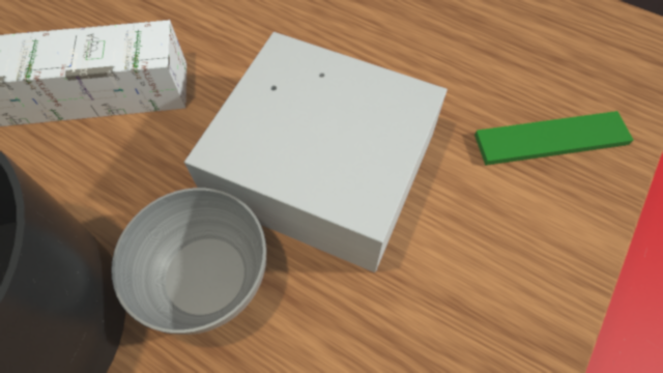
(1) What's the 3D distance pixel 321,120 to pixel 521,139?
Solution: 17.6 cm
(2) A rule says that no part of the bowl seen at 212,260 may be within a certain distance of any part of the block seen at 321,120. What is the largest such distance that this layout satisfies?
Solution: 0.5 cm
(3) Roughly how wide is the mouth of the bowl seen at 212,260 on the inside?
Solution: 9.6 cm
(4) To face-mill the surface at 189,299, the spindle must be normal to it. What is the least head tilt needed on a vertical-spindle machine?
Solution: 0 deg
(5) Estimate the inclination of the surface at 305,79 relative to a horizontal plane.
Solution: 0 deg
